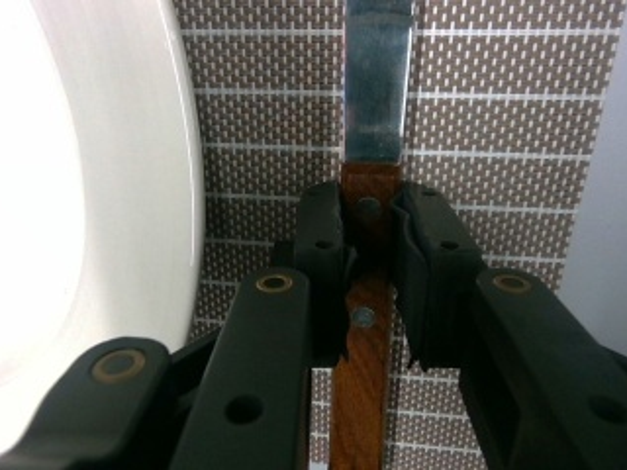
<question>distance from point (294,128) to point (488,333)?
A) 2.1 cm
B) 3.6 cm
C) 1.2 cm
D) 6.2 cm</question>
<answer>D</answer>
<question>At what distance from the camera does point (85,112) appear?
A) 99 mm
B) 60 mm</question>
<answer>A</answer>
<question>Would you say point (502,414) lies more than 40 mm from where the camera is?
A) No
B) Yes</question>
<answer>B</answer>
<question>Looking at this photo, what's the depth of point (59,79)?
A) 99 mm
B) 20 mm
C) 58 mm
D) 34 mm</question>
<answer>A</answer>
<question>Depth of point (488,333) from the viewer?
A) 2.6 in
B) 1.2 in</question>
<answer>A</answer>
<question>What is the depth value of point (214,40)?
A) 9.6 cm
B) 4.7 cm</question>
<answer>A</answer>
